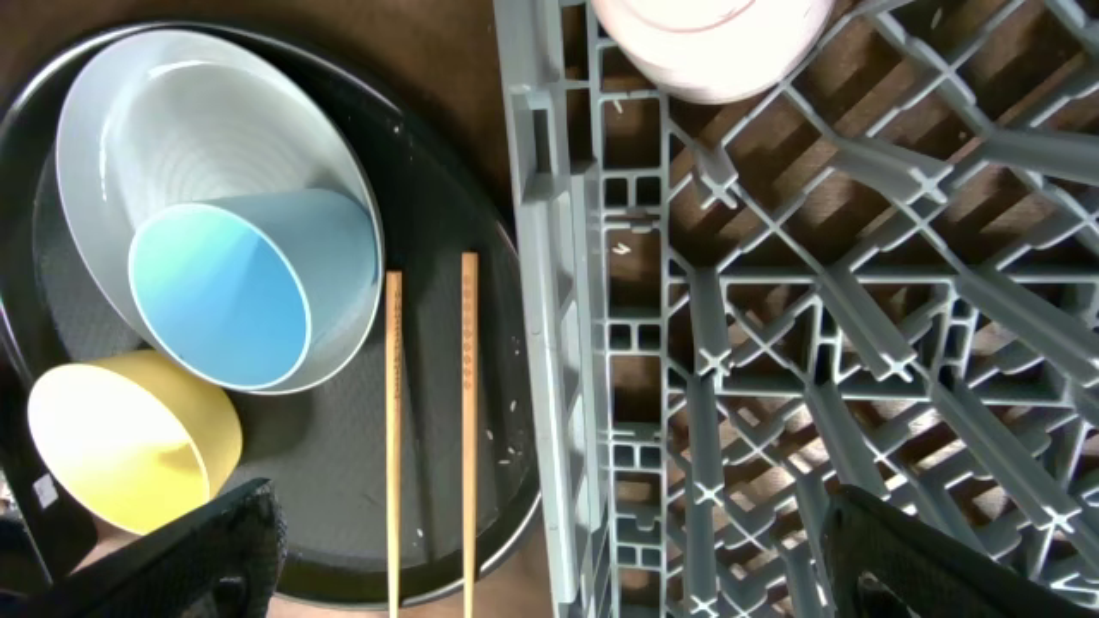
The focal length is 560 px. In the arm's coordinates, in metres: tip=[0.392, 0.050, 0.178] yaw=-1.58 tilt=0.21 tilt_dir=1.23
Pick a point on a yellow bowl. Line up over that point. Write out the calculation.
Yellow bowl: pixel (134, 426)
Where the gripper would land: (624, 250)
Gap right in the image ≈ -0.318 m
Gap up in the image ≈ -0.139 m
Image right, in the arm's axes = (cos(yaw), sin(yaw)) = (cos(-1.58), sin(-1.58)) = (-0.009, -1.000)
Image up, in the arm's axes = (-sin(yaw), cos(yaw)) = (1.000, -0.009)
Move = gap right · image right + gap up · image up = -0.318 · (-0.009, -1.000) + (-0.139) · (1.000, -0.009) = (-0.136, 0.319) m
Target = tip + move = (0.392, 0.050) + (-0.136, 0.319) = (0.256, 0.369) m
Distance to move = √((-0.136)² + 0.319²) = 0.347 m
Lined up before moving (within 0.02 m)? 0.347 ≥ 0.02, so no
